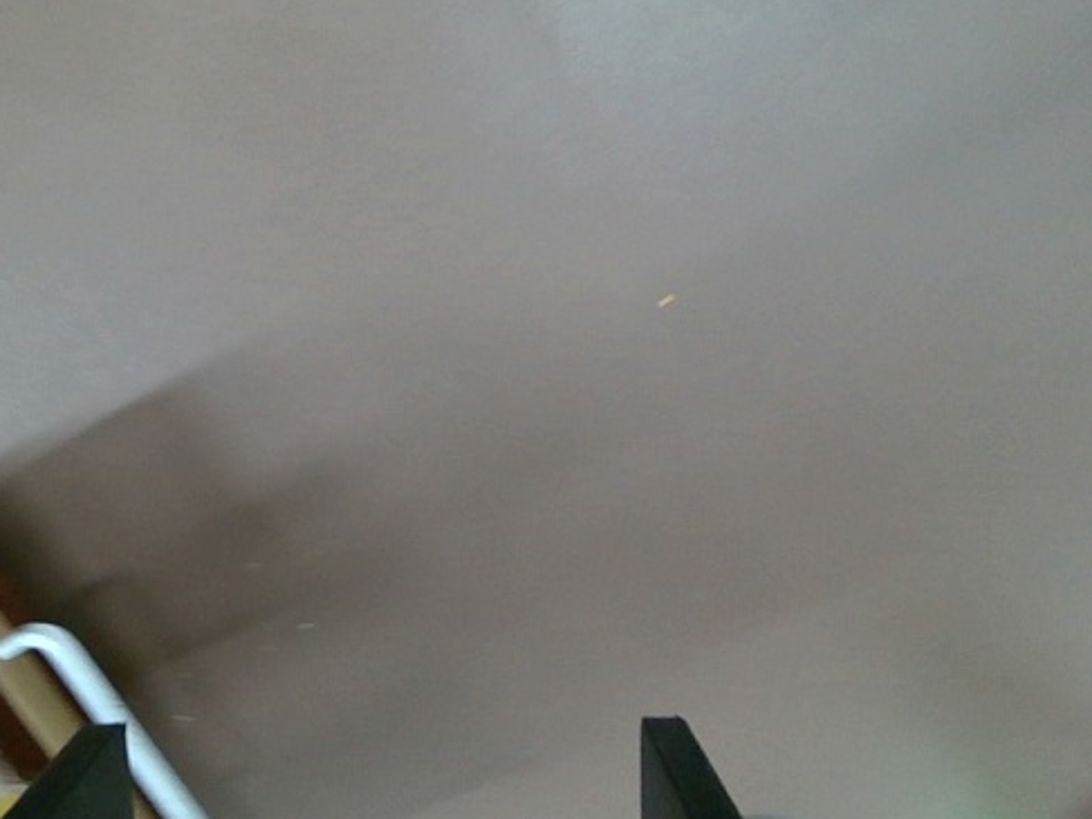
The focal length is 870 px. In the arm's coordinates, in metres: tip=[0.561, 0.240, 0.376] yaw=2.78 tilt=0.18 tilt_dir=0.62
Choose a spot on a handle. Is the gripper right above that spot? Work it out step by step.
Handle: at (43, 640)
Going straight down, the gripper lands at: (484, 353)
Gap right in the picture ≈ -0.215 m
Gap up in the picture ≈ -0.120 m
Picture right, in the arm's axes = (cos(yaw), sin(yaw)) = (cos(2.78), sin(2.78)) = (-0.935, 0.354)
Picture up, in the arm's axes = (-sin(yaw), cos(yaw)) = (-0.354, -0.935)
Move = gap right * picture right + gap up * picture up = -0.215 * (-0.935, 0.354) + (-0.120) * (-0.354, -0.935) = (0.244, 0.036) m
New position = tip + move = (0.561, 0.240) + (0.244, 0.036) = (0.805, 0.276) m
Distance to move = sqrt(0.244^2 + 0.036^2) = 0.247 m
Lined up (within 0.02 m)? 0.247 >= 0.02, so no
